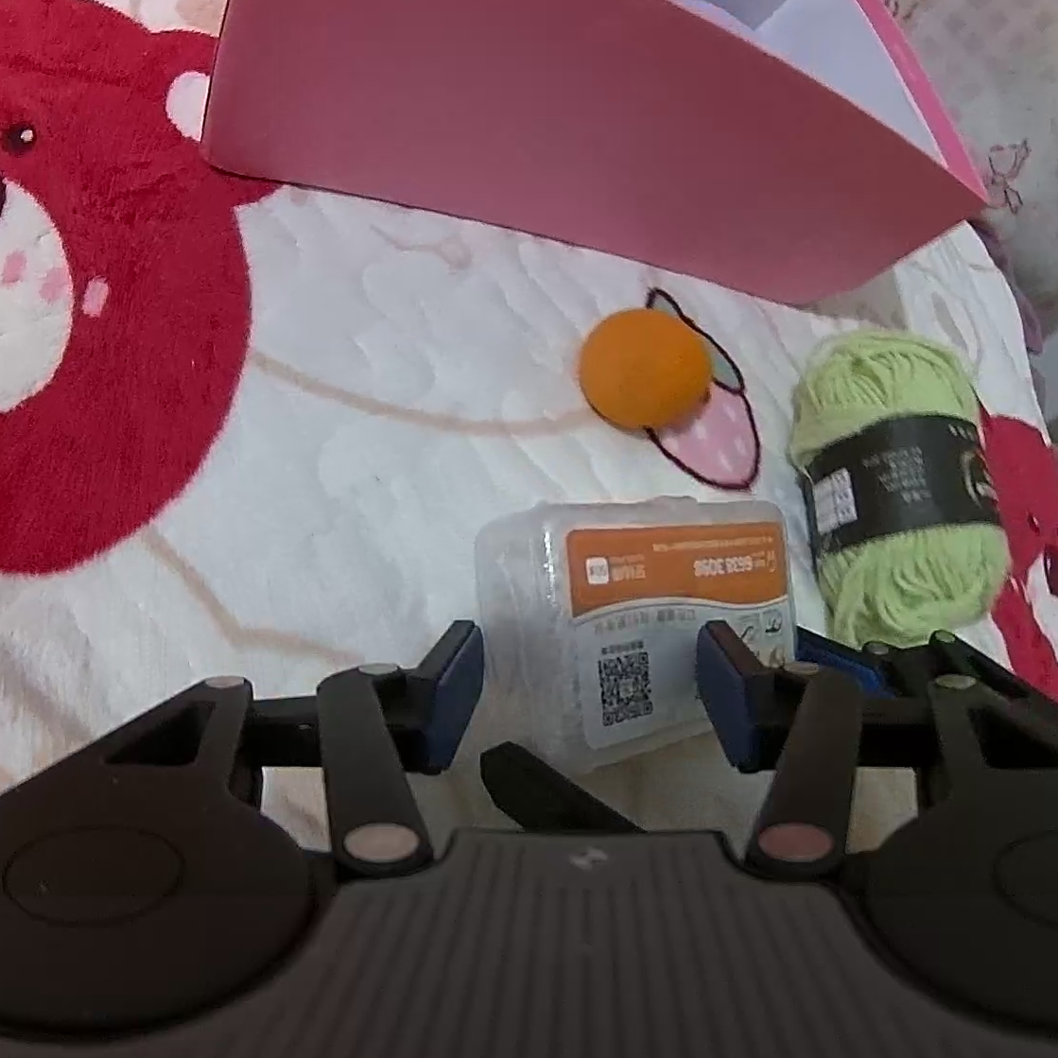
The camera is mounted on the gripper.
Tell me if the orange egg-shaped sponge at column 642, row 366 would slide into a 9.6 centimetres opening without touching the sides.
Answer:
Yes.
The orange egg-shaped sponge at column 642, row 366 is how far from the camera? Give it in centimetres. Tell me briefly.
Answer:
Depth: 21.7 centimetres.
